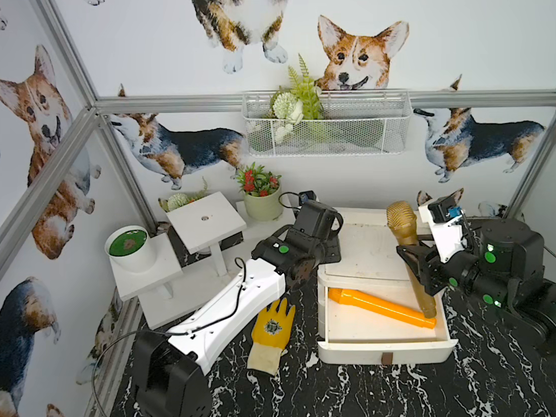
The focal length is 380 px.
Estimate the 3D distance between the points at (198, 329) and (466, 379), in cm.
69.2
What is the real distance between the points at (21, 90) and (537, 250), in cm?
92.3
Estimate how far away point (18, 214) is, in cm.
67.9
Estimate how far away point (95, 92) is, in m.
0.927
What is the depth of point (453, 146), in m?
1.080
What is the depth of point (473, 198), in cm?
122.4
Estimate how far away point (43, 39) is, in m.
0.796
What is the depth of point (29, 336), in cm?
72.2
